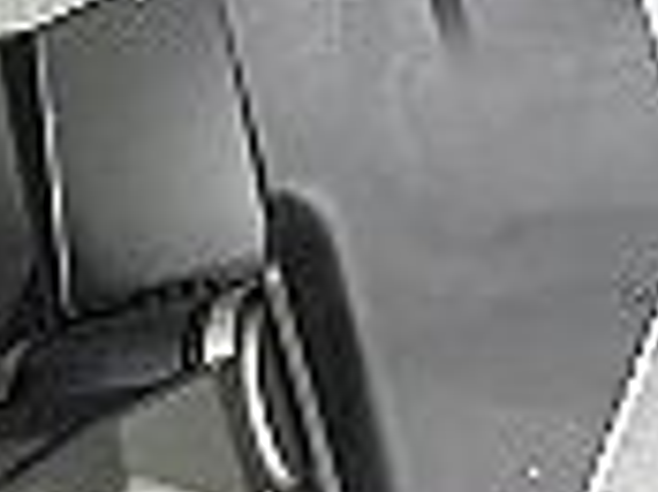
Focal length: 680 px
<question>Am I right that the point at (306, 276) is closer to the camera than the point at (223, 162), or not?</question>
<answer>Yes.</answer>
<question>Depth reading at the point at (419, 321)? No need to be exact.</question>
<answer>40 cm.</answer>
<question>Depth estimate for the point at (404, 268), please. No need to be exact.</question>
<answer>40 cm.</answer>
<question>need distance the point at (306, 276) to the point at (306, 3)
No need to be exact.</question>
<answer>17 cm.</answer>
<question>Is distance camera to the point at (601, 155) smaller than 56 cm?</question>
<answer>Yes.</answer>
